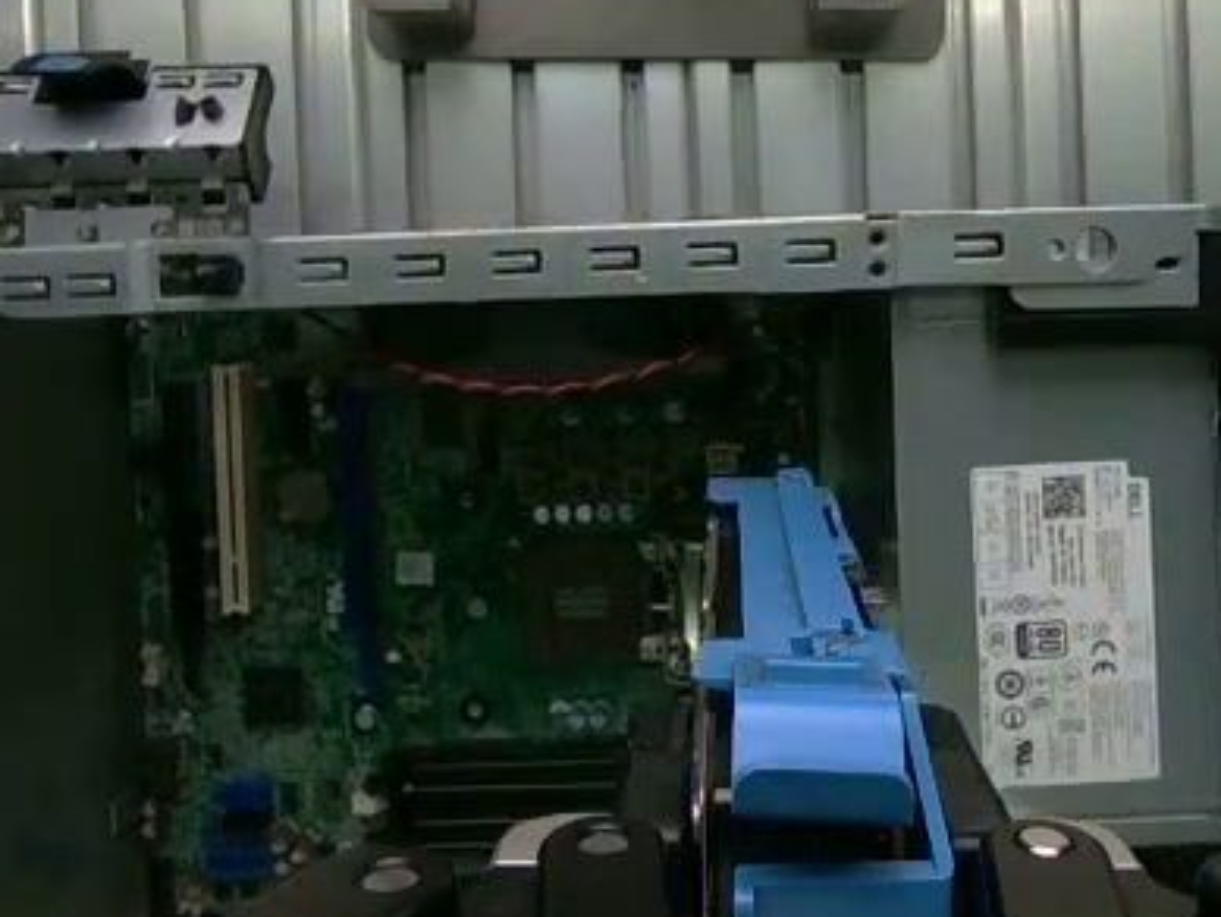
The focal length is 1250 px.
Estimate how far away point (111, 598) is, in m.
0.424
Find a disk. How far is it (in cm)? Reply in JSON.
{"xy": [792, 686], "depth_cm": 13.5}
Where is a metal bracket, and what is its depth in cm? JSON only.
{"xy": [86, 136], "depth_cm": 31.9}
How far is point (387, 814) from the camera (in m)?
0.434
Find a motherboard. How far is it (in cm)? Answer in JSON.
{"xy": [513, 579], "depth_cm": 43.9}
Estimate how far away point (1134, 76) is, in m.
0.454
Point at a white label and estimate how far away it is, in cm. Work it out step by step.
Position in the image: (1075, 607)
Endpoints: (1059, 462), (1072, 782)
Size in pixels = √((1072 - 1059)² + (782 - 462)²) = 320 px
Real size ≈ 7.7 cm
Depth = focal length × real size / size in pixels = 1250 × 7.7 / 320 = 30.1 cm
